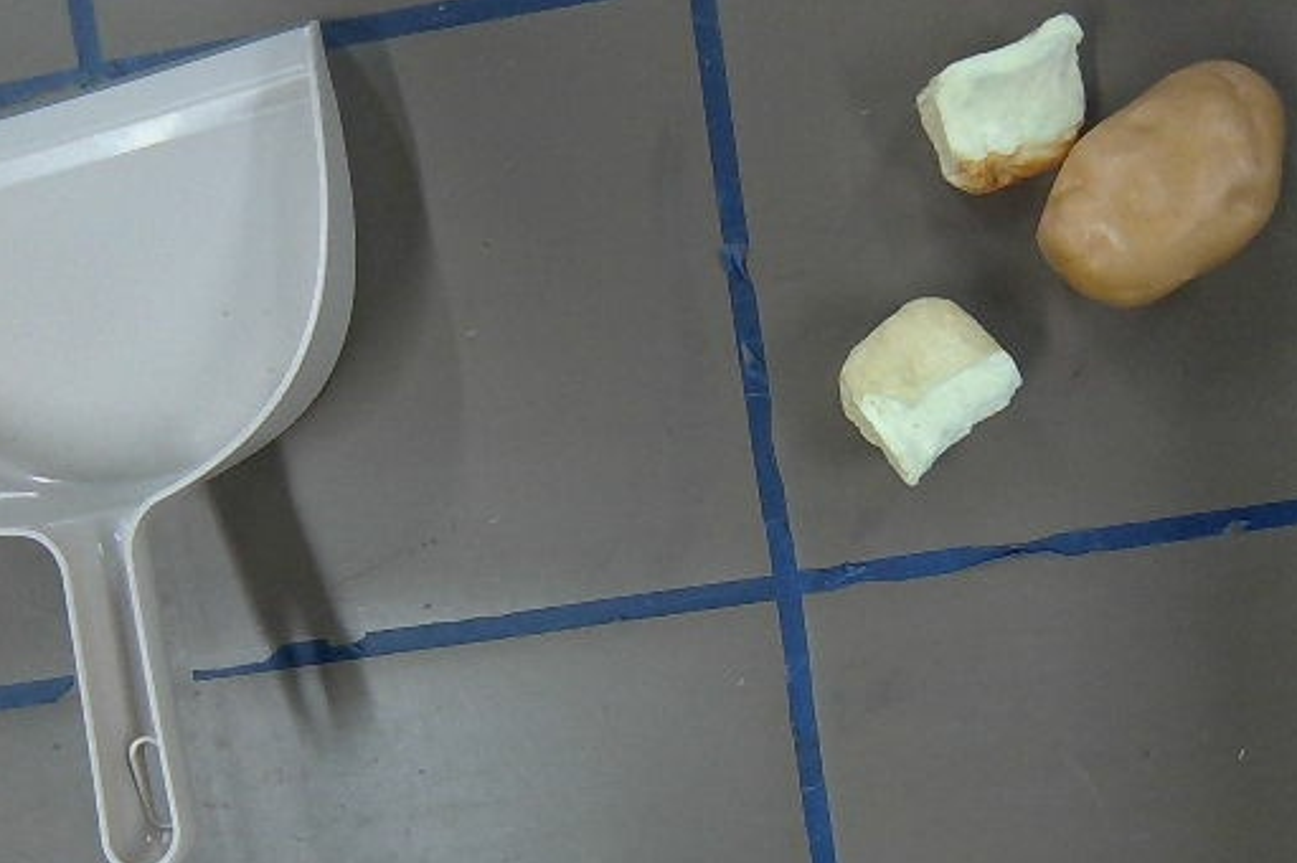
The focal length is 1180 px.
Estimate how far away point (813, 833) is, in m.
0.488
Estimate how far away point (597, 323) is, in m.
0.467
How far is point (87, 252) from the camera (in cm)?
47.1
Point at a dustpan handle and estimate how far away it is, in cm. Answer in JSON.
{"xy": [125, 691], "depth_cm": 41.9}
